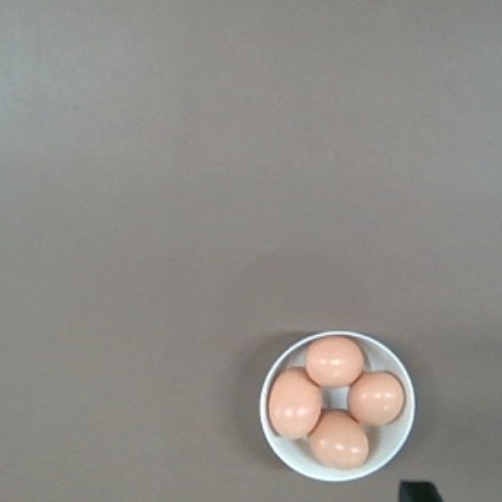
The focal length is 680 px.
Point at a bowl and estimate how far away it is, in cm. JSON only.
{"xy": [388, 439], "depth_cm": 53.1}
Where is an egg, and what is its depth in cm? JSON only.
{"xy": [340, 446], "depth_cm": 50.6}
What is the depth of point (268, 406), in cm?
53.5
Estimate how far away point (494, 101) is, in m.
0.542
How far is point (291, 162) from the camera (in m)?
0.546
